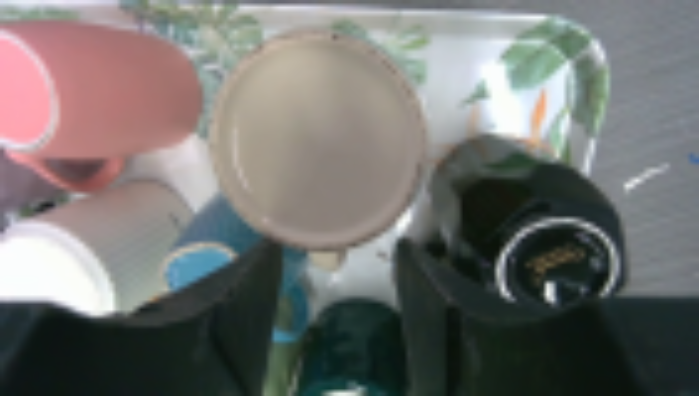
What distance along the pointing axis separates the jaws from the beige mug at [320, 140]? 0.9 cm
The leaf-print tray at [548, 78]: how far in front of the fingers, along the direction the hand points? 12.0 cm
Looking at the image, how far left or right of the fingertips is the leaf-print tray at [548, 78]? 13.2 cm right
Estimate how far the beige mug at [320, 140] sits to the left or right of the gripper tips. 0.5 cm left
